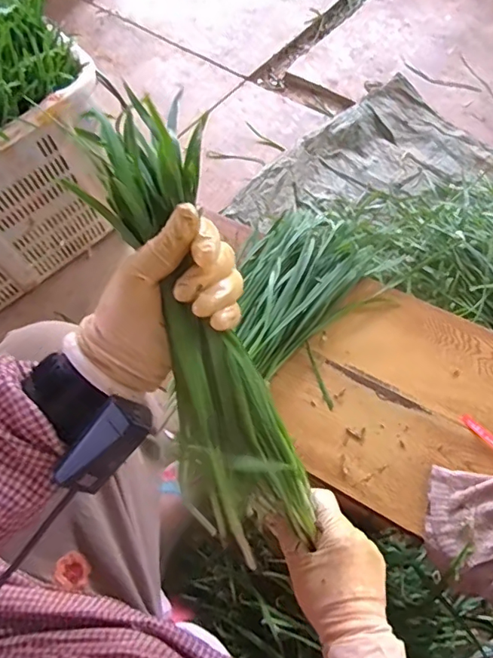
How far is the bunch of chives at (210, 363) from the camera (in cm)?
38.7
